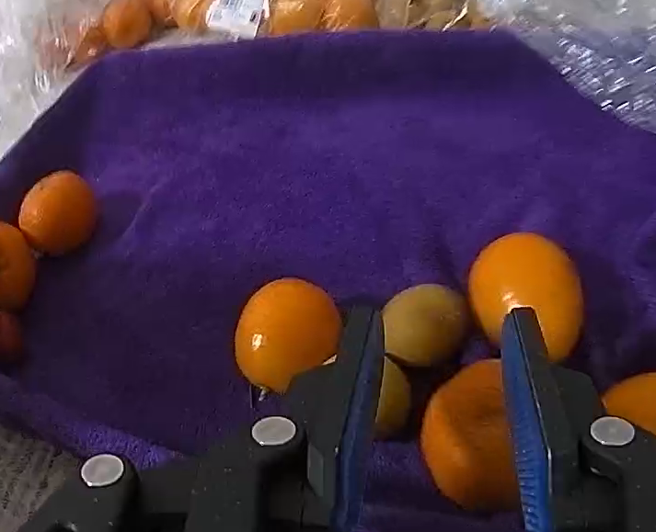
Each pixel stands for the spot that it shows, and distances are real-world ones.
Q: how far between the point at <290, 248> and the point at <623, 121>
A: 0.137m.
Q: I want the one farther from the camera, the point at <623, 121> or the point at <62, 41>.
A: The point at <62, 41>.
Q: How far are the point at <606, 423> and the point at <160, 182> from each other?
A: 0.241m.
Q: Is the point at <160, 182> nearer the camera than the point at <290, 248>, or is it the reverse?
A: The point at <290, 248>.
